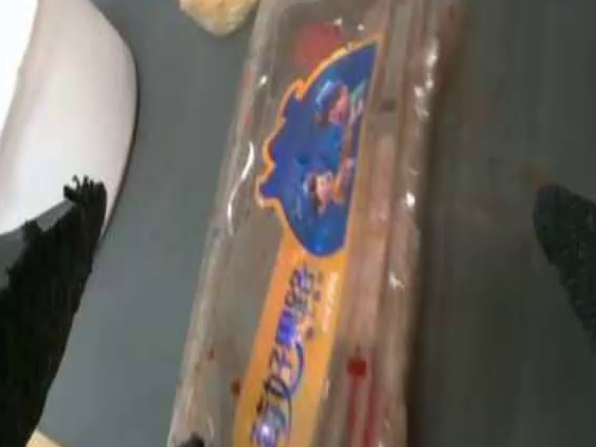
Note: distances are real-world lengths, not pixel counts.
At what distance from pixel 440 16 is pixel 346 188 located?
63mm

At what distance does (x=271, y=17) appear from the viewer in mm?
249

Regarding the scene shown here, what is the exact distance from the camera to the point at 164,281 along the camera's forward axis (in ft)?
0.946

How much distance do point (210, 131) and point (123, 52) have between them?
0.118m

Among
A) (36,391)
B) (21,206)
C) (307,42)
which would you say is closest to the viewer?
(36,391)

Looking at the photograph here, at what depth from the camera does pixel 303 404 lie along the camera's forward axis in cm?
17.8

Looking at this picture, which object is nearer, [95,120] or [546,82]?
[546,82]

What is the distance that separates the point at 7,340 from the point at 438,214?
15.3cm

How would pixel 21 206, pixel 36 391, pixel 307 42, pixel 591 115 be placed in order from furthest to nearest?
pixel 21 206
pixel 307 42
pixel 591 115
pixel 36 391

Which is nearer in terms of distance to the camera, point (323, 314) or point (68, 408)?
point (323, 314)

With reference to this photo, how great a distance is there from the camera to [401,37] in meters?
0.196

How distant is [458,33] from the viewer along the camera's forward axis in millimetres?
208

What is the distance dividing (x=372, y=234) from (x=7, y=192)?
224mm

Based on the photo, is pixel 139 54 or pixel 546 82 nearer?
pixel 546 82

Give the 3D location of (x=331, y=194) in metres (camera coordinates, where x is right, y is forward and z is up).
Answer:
(0.013, 0.194, 0.008)

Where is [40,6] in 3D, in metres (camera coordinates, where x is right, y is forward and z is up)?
(-0.156, 0.303, 0.099)

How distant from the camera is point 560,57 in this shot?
0.597 feet

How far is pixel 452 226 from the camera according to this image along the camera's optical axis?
192 millimetres

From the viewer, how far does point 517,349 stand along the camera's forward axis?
0.554ft

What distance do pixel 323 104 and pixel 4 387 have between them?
0.150 m

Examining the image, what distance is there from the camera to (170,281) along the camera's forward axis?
0.933ft

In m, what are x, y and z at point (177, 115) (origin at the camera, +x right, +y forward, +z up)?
(-0.076, 0.320, 0.051)

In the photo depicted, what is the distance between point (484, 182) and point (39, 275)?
0.150m
